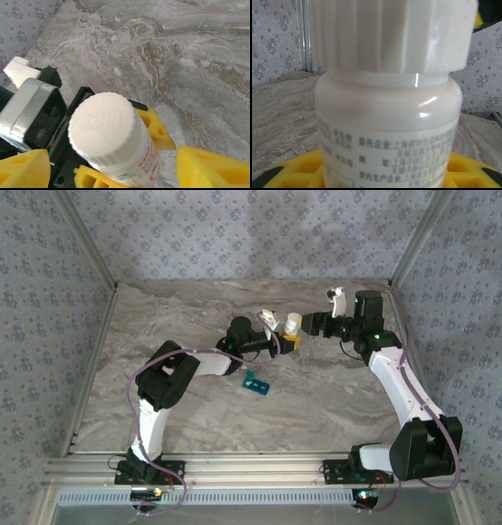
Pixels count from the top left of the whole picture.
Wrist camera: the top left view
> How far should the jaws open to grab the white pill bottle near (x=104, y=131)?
The width across the white pill bottle near (x=104, y=131) works out to 4.0 centimeters.
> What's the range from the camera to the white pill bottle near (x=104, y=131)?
The distance from the camera to the white pill bottle near (x=104, y=131) is 11.6 centimeters.
